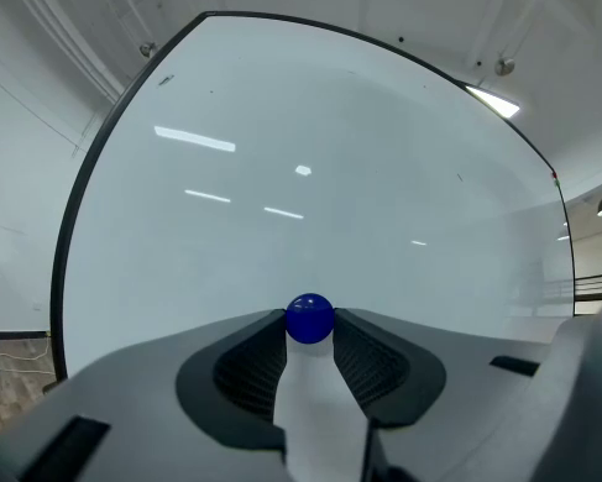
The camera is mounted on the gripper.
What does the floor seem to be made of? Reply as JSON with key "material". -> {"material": "wood"}
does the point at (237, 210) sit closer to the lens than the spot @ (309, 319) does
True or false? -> False
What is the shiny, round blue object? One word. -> Ball
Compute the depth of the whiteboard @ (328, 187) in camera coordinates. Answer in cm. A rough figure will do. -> 15 cm
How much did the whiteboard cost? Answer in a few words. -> Can't tell from the photo.
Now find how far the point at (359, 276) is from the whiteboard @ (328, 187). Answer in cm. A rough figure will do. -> 8 cm
